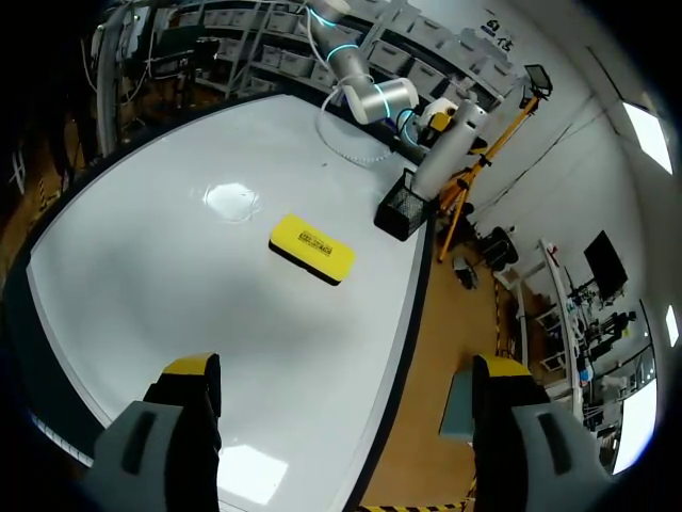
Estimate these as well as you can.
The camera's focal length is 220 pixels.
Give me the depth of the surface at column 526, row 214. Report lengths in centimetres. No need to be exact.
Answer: approximately 207 centimetres
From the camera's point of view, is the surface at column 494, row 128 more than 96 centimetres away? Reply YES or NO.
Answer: YES
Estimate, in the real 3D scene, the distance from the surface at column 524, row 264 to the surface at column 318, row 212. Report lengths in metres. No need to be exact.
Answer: approximately 3.35 metres
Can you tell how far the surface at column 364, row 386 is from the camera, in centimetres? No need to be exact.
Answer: approximately 24 centimetres
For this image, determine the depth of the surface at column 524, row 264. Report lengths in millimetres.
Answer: approximately 2474 millimetres
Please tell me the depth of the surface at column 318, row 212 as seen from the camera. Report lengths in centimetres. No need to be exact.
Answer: approximately 36 centimetres
